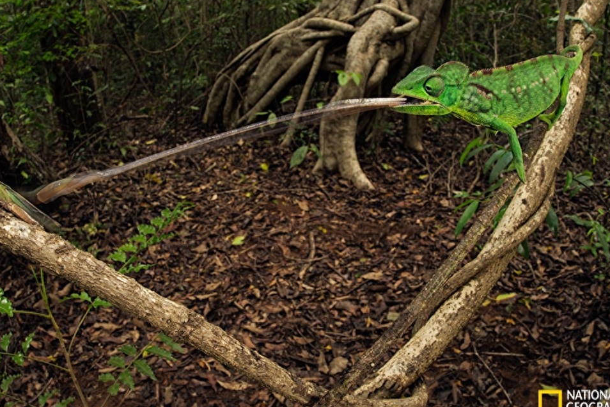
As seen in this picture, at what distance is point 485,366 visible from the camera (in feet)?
11.4

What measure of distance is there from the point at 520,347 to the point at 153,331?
236cm

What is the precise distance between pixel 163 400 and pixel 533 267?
2788mm

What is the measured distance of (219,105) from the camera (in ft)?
20.5

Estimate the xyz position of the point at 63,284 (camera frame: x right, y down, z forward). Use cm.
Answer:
(-182, 61, 432)

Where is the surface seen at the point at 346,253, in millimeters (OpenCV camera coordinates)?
(318, 388, 4470)

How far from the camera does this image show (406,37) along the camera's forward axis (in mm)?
4530

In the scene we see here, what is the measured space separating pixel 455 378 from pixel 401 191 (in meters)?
2.22

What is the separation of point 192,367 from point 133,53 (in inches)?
178

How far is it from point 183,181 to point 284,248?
1.39 metres

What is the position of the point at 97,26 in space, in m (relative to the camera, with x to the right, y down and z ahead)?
(-2.05, -1.74, 5.65)

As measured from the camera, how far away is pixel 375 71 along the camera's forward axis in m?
4.61

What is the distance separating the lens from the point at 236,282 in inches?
167

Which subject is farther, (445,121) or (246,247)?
(445,121)

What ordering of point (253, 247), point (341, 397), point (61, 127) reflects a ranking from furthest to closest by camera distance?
point (61, 127) > point (253, 247) > point (341, 397)

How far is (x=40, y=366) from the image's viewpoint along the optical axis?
3763 millimetres

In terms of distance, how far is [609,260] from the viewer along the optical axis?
3.99 metres

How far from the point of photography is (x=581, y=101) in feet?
6.99

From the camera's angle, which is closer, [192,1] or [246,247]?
[246,247]

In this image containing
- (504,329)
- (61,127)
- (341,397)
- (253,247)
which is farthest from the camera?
(61,127)

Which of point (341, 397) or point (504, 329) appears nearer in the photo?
point (341, 397)

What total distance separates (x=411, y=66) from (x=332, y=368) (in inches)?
104

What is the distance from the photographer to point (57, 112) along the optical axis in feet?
18.0
